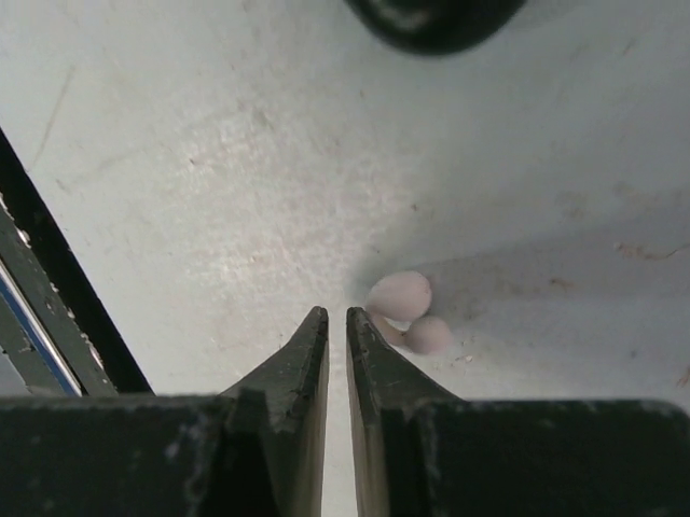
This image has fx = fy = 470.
### is the point at (343, 278) closer than 300 mm to the camera
Yep.

### What's the distance from my viewpoint to the point at (139, 329), in millimeters? No need to be exact. Number only.
233

### Need the closer of the point at (440, 332) and the point at (345, 56) to the camera.
point at (345, 56)

### Need to know the nearer one: the point at (210, 177) or the point at (316, 100).
point at (316, 100)

### is the point at (259, 53) closer than 200 mm to the camera
Yep.

